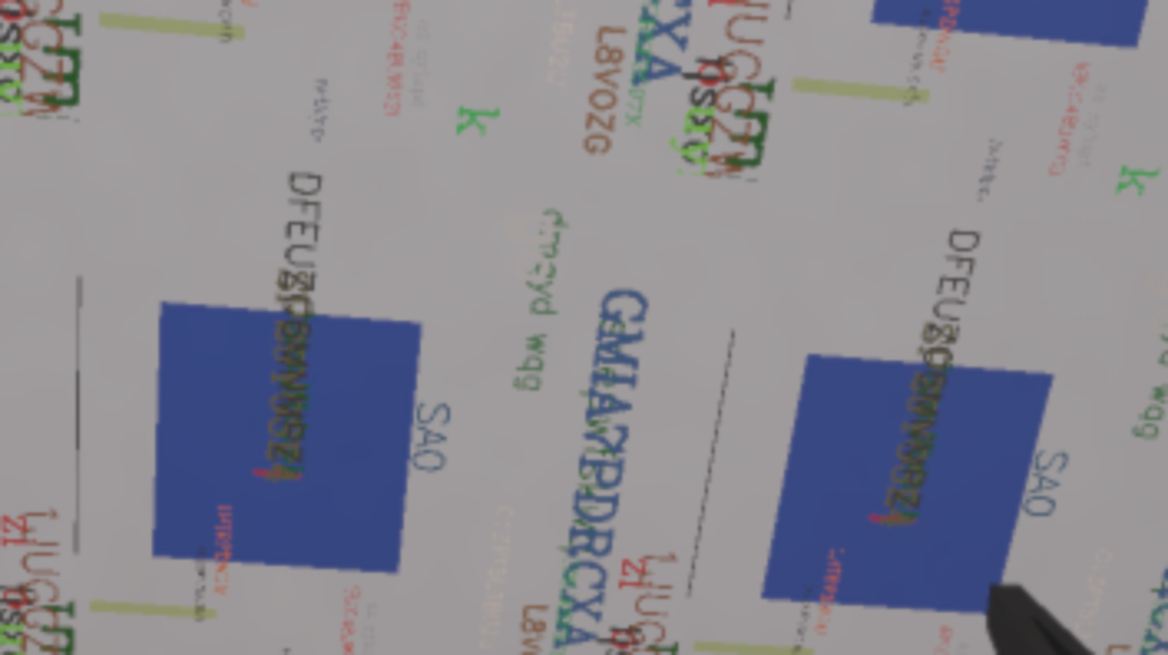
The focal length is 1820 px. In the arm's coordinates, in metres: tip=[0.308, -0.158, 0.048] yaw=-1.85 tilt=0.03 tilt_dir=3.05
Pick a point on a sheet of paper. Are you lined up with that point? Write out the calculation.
Sheet of paper: at (507, 114)
Where the gripper would land: (472, 179)
Offset right in the image: about 0.005 m
Offset up in the image: about 0.009 m
Image right, in the arm's axes = (cos(yaw), sin(yaw)) = (cos(-1.85), sin(-1.85)) = (-0.276, -0.961)
Image up, in the arm's axes = (-sin(yaw), cos(yaw)) = (0.961, -0.276)
Move = offset right * image right + offset up * image up = 0.005 * (-0.276, -0.961) + 0.009 * (0.961, -0.276) = (0.007, -0.007) m
Goal = tip + move = (0.308, -0.158) + (0.007, -0.007) = (0.315, -0.165) m
Length of the move = sqrt(0.007^2 + (-0.007)^2) = 0.010 m
Lined up (within 0.02 m)? 0.010 < 0.02, so yes
